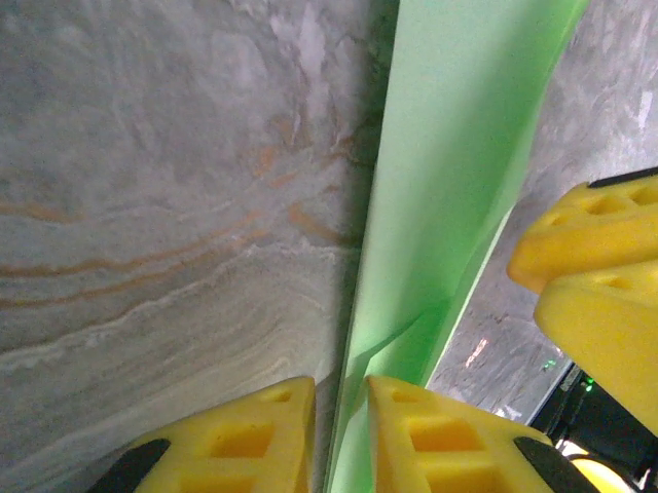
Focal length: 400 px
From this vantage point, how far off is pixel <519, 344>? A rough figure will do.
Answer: 208 mm or so.
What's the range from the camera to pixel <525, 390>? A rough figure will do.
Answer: Somewhere near 256 mm.
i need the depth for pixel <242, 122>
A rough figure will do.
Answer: 60 mm, roughly.
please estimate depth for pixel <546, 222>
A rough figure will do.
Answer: Approximately 120 mm.
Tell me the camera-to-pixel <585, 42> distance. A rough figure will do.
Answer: Its depth is about 143 mm.
